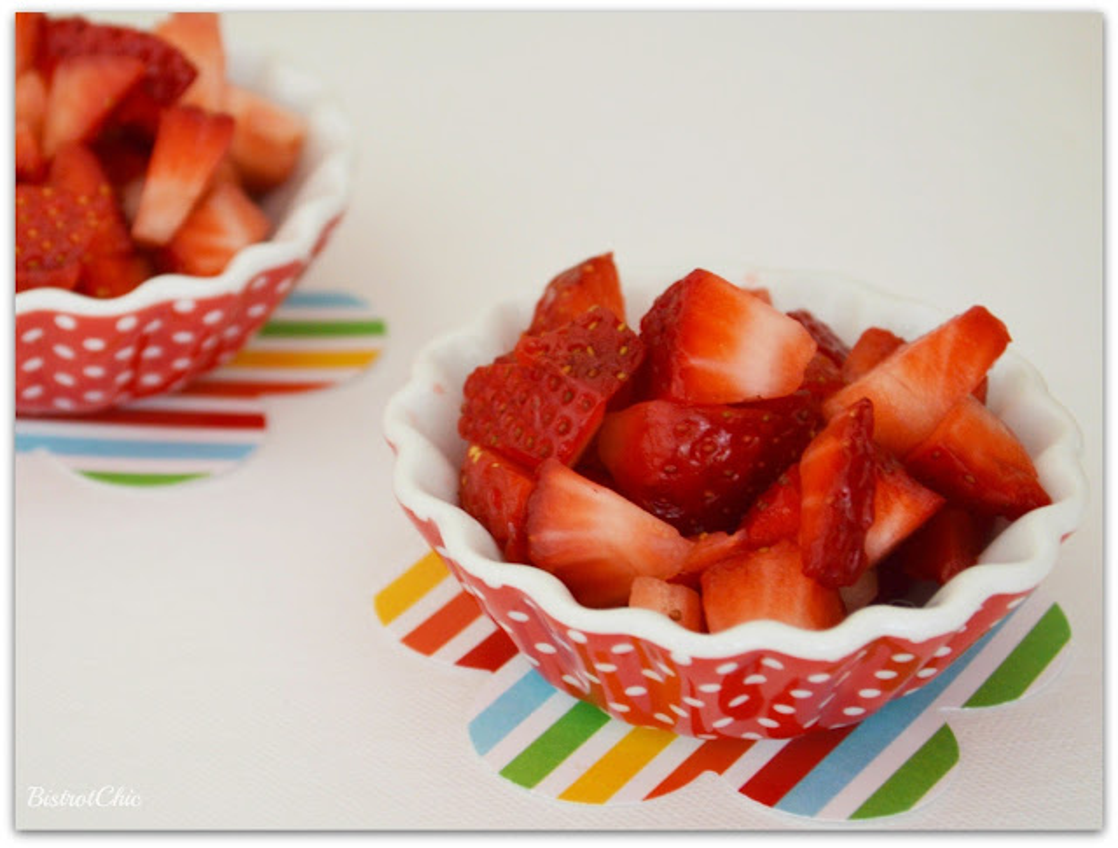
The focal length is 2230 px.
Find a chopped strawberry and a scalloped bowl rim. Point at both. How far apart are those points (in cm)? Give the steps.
Chopped strawberry: pixel (703, 455), depth ≈ 39.1 cm
Scalloped bowl rim: pixel (752, 635), depth ≈ 36.1 cm
Offset across the image ≈ 2.9 cm
Depth offset = 39.1 - 36.1 = 3.0 cm
Straight-line distance = √(offset across the image² + depth offset²) = √(2.9² + 3.0²) = 4.2 cm
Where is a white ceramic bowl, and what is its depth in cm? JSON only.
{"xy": [757, 649], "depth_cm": 36.2}
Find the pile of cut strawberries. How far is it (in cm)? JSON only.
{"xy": [736, 453], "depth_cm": 39.2}
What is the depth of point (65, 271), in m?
0.460
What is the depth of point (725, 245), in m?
0.578
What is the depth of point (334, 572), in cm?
45.6
